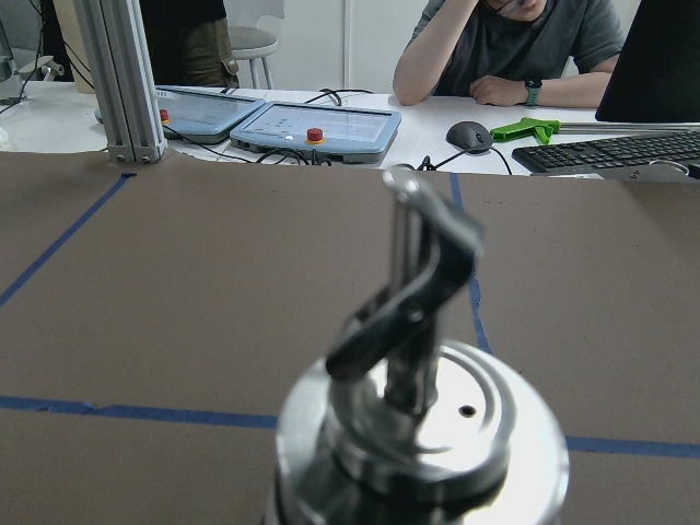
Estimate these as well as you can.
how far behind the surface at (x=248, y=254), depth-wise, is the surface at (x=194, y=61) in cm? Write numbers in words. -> One hundred eight centimetres.
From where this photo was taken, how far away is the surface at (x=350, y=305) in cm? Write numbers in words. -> Forty-two centimetres.
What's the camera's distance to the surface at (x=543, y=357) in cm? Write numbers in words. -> Thirty-eight centimetres.
